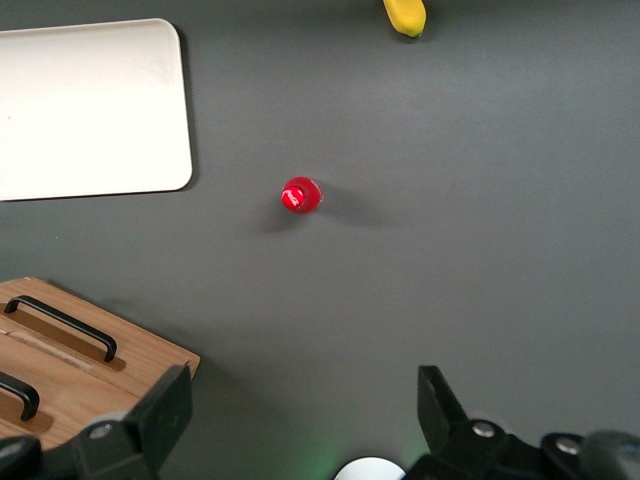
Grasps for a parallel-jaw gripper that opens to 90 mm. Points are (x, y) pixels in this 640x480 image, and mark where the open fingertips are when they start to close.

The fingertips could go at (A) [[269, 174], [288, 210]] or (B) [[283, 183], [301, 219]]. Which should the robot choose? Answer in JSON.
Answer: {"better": "B", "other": "finger_hits_object"}

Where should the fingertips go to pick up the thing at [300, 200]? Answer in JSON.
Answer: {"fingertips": [[294, 176], [307, 220]]}

